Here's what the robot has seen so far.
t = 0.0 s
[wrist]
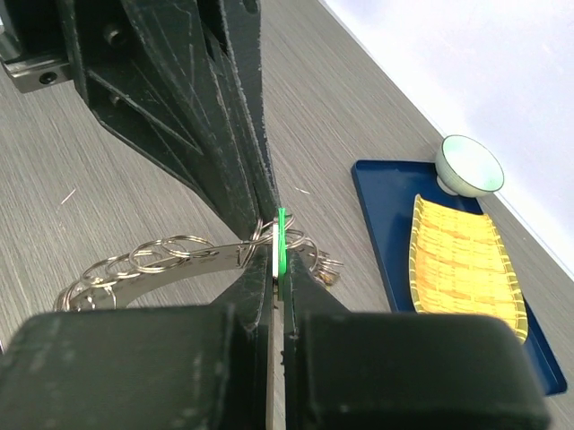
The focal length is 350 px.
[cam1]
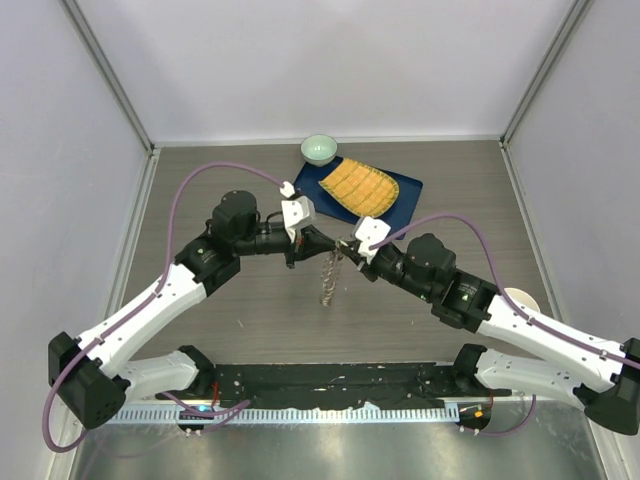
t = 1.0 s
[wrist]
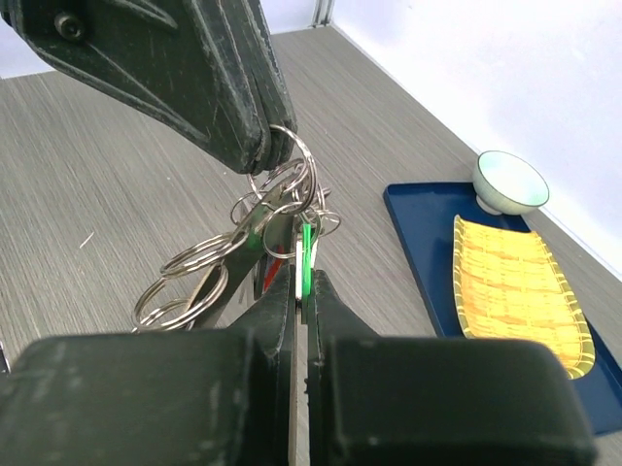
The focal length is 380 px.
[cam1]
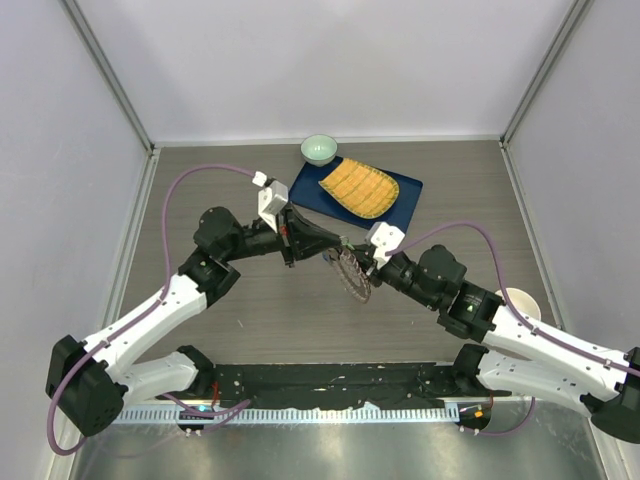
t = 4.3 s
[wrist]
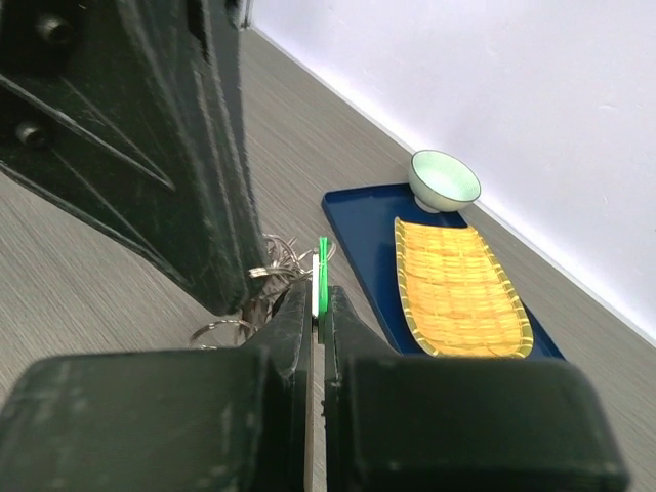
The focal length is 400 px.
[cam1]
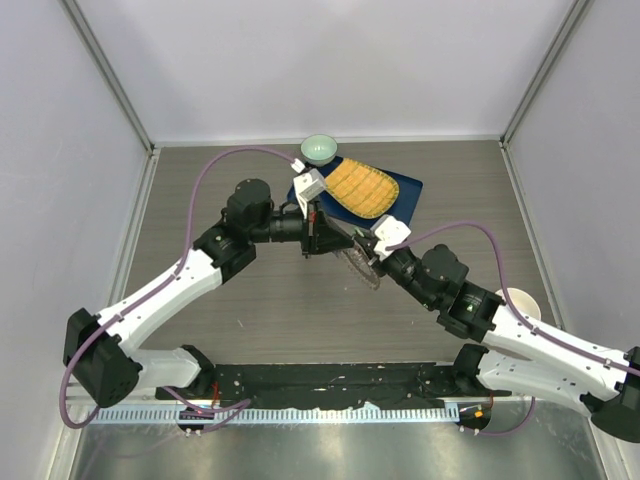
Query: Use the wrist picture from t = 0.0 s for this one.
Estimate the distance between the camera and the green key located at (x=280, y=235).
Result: That's 12.4 cm.
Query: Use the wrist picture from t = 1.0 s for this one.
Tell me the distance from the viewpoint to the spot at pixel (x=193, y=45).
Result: I'd say 8.7 cm.
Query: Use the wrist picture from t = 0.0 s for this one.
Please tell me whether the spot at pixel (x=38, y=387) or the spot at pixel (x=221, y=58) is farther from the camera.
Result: It's the spot at pixel (x=221, y=58).
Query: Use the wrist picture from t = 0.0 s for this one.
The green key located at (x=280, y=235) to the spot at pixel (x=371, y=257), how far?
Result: I get 37.7 cm.
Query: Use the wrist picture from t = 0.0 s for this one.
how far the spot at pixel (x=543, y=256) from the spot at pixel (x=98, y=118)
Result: Estimated: 66.5 cm.
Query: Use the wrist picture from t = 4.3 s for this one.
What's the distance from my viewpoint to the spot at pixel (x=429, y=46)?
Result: Roughly 63.1 cm from the viewpoint.
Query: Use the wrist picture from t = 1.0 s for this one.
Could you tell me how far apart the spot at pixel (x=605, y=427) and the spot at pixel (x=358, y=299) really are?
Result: Around 42.5 cm, point to point.
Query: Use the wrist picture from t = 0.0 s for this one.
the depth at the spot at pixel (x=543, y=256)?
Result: 56.9 cm.
